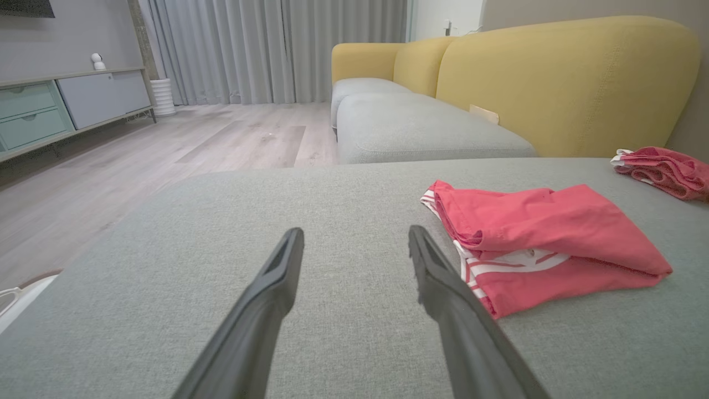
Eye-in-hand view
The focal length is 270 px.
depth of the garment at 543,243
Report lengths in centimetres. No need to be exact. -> 22 centimetres
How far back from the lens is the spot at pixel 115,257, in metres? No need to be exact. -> 0.29 metres
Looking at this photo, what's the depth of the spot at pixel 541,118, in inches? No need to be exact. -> 32 inches
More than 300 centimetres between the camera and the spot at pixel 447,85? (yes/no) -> no
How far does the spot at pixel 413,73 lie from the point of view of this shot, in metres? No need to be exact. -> 2.01 metres
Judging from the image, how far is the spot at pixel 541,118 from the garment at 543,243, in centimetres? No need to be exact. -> 79 centimetres
